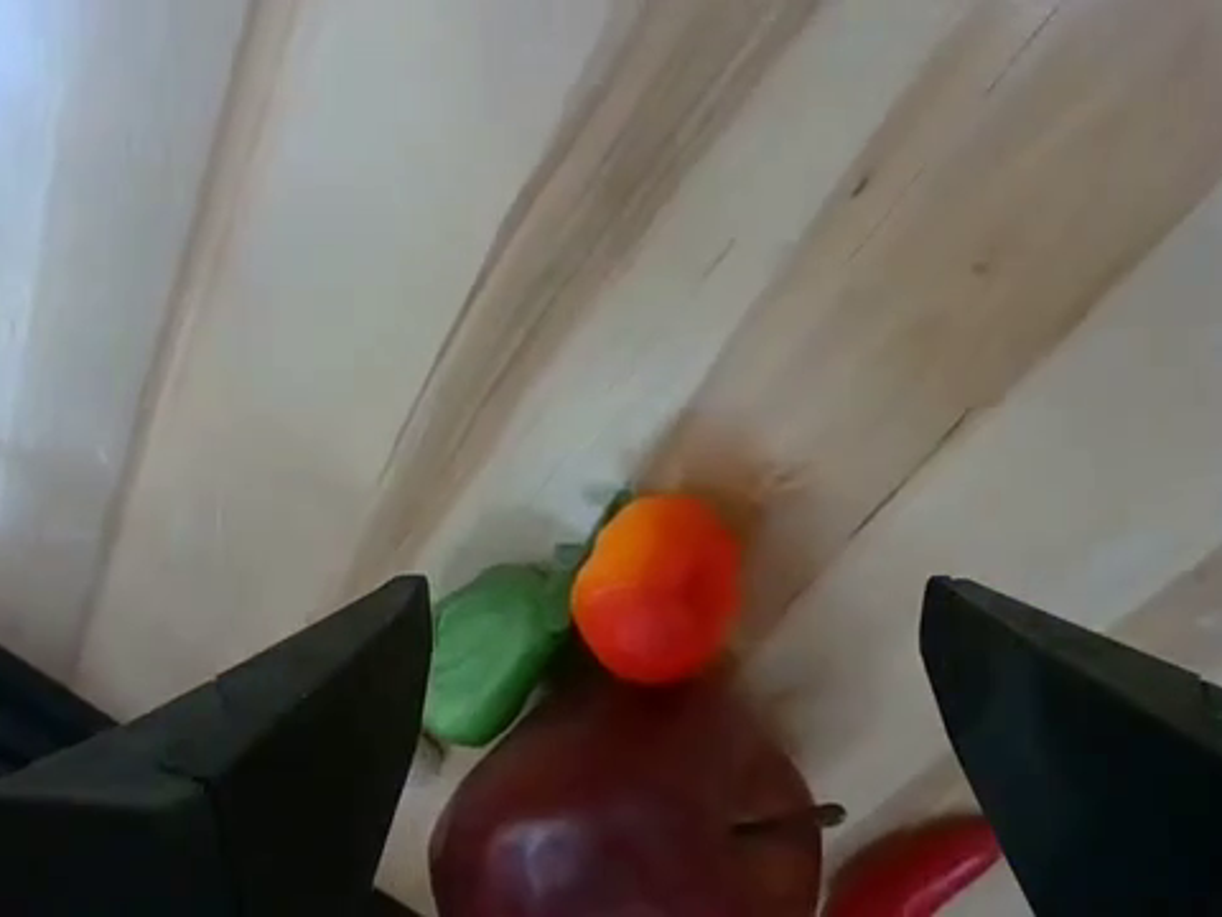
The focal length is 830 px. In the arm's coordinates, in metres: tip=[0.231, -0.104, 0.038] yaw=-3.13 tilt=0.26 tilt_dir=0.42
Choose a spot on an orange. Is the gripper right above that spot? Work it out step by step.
Orange: at (658, 582)
Spot straight below the gripper: (726, 452)
Error right in the image ~ -0.008 m
Error up in the image ~ -0.013 m
Image right, in the arm's axes = (cos(yaw), sin(yaw)) = (cos(-3.13), sin(-3.13)) = (-1.000, -0.012)
Image up, in the arm's axes = (-sin(yaw), cos(yaw)) = (0.012, -1.000)
Move = error right * image right + error up * image up = -0.008 * (-1.000, -0.012) + (-0.013) * (0.012, -1.000) = (0.008, 0.013) m
New position = tip + move = (0.231, -0.104) + (0.008, 0.013) = (0.239, -0.091) m
Length of the move = sqrt(0.008**2 + 0.013**2) = 0.015 m
Lined up (within 0.02 m)? 0.015 < 0.02, so yes
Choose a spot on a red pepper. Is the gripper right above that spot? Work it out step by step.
Red pepper: at (912, 869)
Spot straight below the gripper: (726, 452)
Error right in the image ~ 0.046 m
Error up in the image ~ -0.092 m
Image right, in the arm's axes = (cos(yaw), sin(yaw)) = (cos(-3.13), sin(-3.13)) = (-1.000, -0.012)
Image up, in the arm's axes = (-sin(yaw), cos(yaw)) = (0.012, -1.000)
Move = error right * image right + error up * image up = 0.046 * (-1.000, -0.012) + (-0.092) * (0.012, -1.000) = (-0.047, 0.091) m
New position = tip + move = (0.231, -0.104) + (-0.047, 0.091) = (0.184, -0.013) m
Length of the move = sqrt((-0.047)**2 + 0.091**2) = 0.102 m
Lined up (within 0.02 m)? 0.102 >= 0.02, so no
